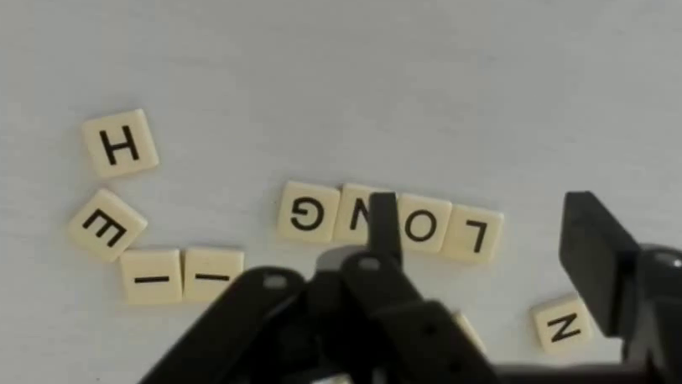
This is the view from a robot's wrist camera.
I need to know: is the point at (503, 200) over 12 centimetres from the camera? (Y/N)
Y.
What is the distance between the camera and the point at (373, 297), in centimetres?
Estimated at 11.4 centimetres.
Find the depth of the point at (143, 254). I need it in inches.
8.1 inches from the camera.
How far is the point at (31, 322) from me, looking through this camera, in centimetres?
Estimated at 21.5 centimetres.
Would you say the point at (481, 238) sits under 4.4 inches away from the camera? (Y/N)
N.
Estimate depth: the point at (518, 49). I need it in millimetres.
Somewhere near 193 millimetres.
